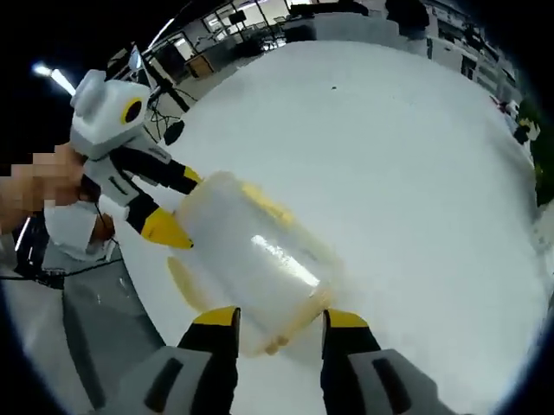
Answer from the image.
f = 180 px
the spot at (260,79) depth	445 millimetres.
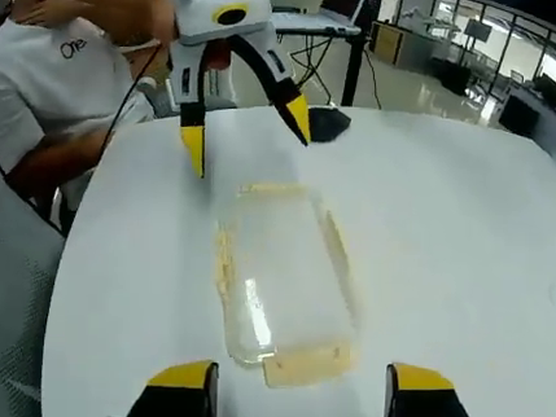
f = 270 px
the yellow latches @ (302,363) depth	178 millimetres.
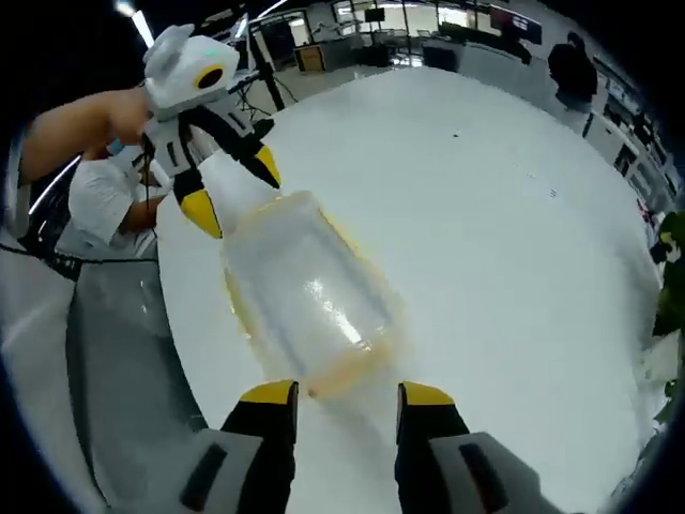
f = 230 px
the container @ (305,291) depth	247 millimetres.
